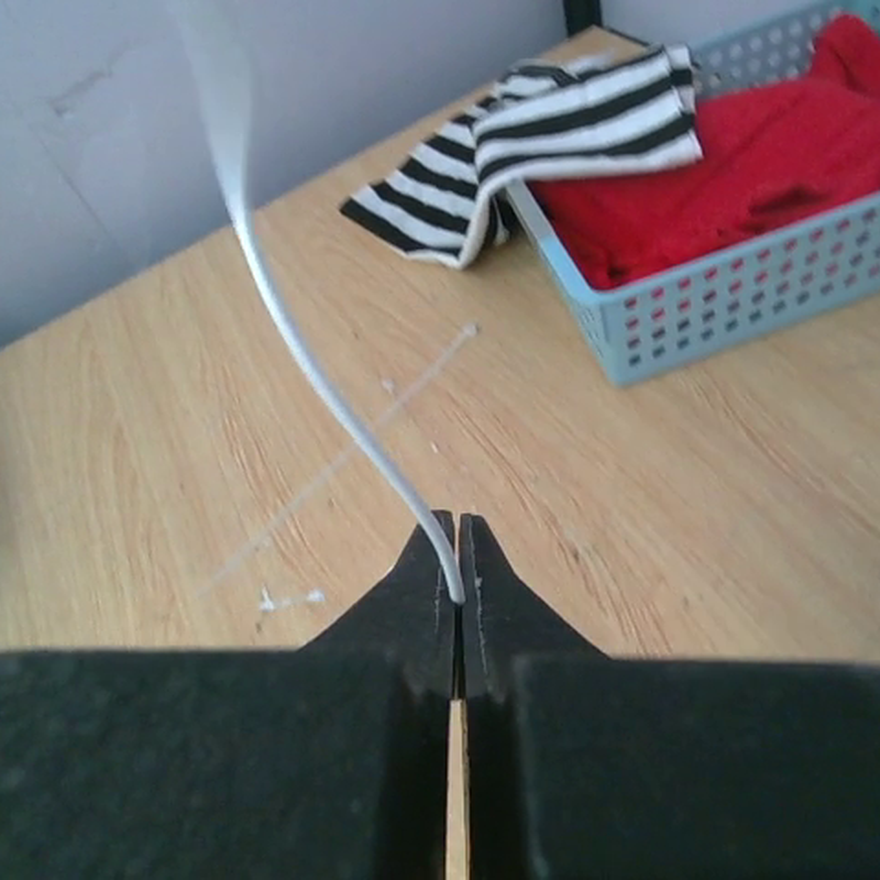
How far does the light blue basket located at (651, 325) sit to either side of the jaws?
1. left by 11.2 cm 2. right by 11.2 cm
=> 2
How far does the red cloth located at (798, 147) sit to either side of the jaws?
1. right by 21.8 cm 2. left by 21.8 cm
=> 1
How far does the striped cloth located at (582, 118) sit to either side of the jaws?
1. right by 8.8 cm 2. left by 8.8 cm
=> 1
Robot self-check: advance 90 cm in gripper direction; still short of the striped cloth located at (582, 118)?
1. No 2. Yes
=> 1
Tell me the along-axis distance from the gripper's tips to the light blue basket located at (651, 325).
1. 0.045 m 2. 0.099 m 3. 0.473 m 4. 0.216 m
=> 4
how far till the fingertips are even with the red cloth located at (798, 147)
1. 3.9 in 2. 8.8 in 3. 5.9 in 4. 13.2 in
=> 4
